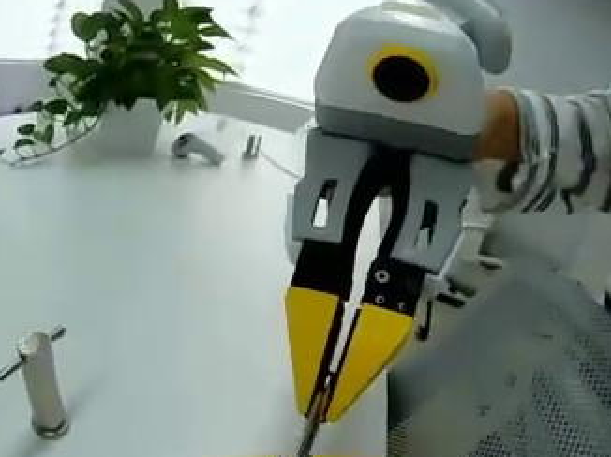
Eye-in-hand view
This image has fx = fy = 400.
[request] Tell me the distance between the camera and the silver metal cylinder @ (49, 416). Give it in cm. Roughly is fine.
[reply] 18
